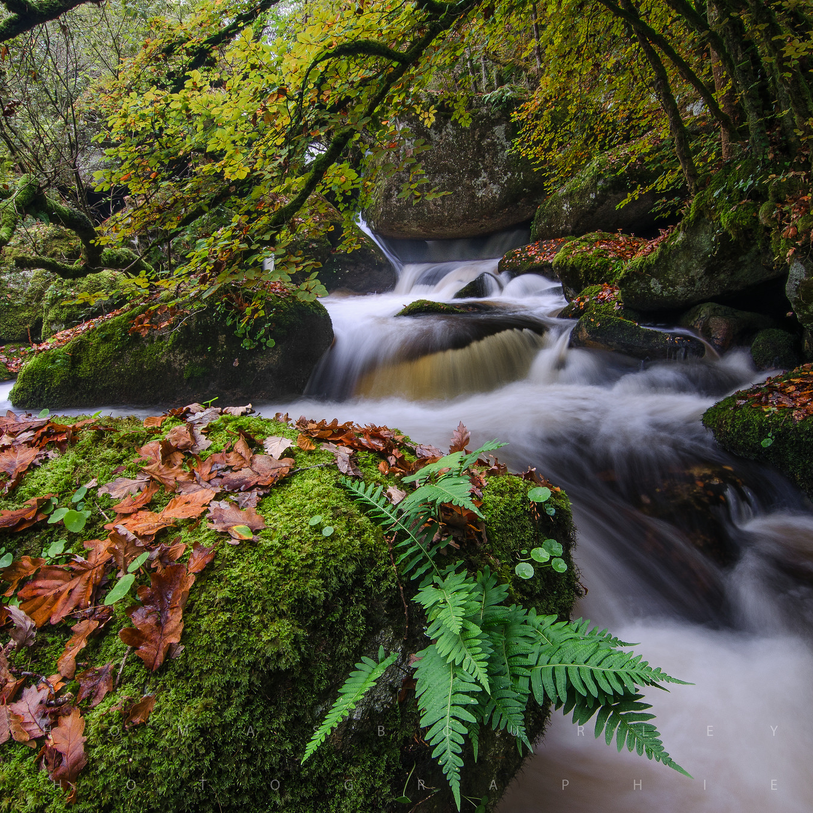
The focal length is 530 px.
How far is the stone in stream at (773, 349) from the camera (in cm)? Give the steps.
Endpoints: (750, 349), (800, 349)
Physical size ≈ 22.2 cm
Apparent size = 800 - 750 = 50 px
Depth = focal length * physical size / apparent size = 530 * 22.2 / 50 = 235.3 cm
